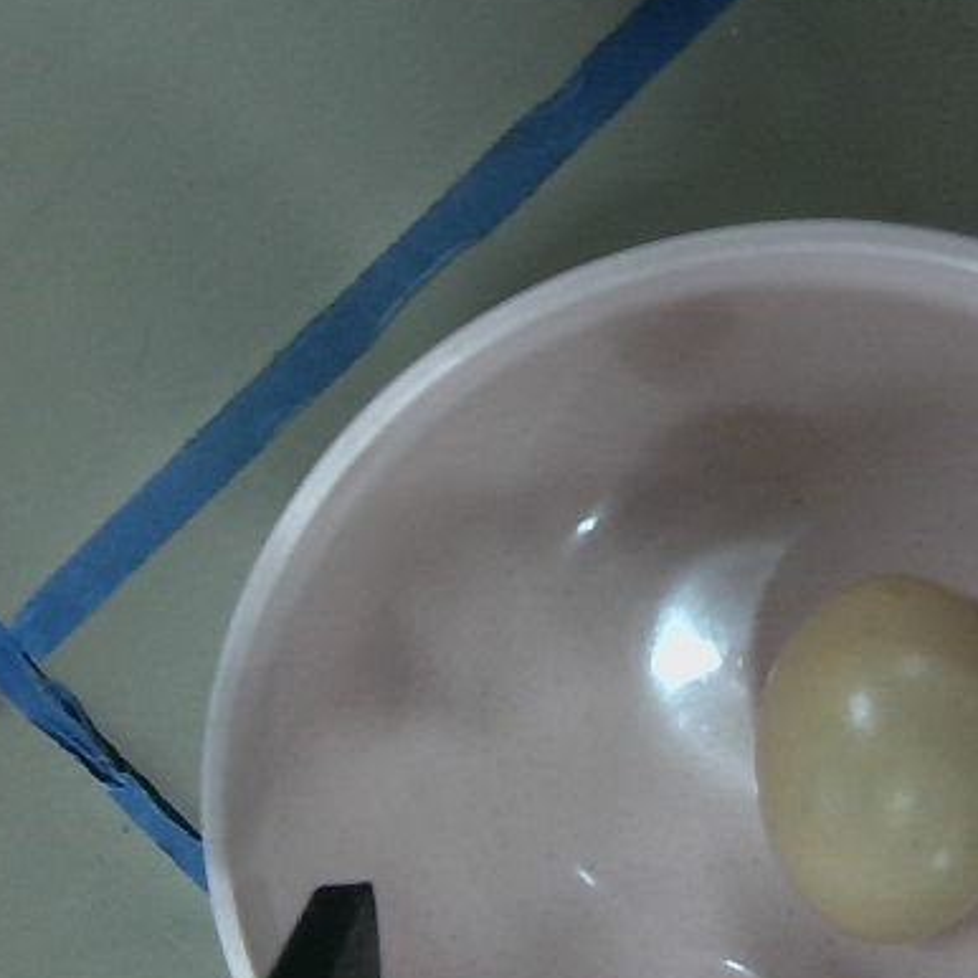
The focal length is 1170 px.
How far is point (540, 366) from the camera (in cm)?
14.7
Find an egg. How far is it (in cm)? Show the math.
Pixel: (890, 736)
Opposite edges: (891, 578), (891, 941)
Span in pixels = 941 − 578 = 363 px
True span ≈ 5.8 cm
Distance from the camera = focal length × true span ÷ span in pixels = 1170 × 5.8 ÷ 363 = 18.7 cm
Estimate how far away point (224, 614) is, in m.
0.21
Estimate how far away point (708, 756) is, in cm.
20.4
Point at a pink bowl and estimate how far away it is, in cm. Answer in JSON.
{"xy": [525, 596], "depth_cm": 19.4}
